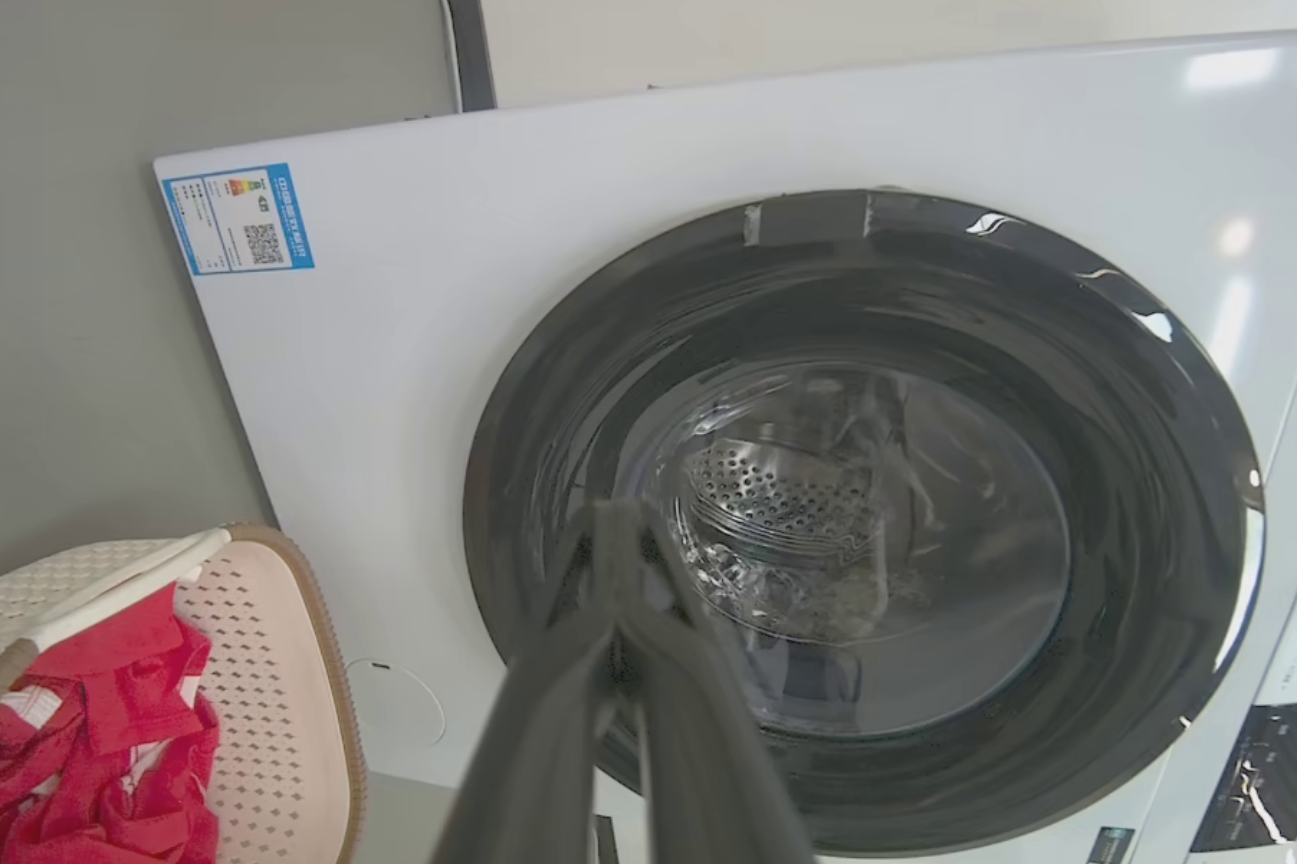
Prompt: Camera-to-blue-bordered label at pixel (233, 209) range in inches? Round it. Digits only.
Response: 18

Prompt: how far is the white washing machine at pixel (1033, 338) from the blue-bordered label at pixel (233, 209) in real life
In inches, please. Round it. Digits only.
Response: 20

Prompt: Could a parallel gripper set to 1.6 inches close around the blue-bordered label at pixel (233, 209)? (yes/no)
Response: No

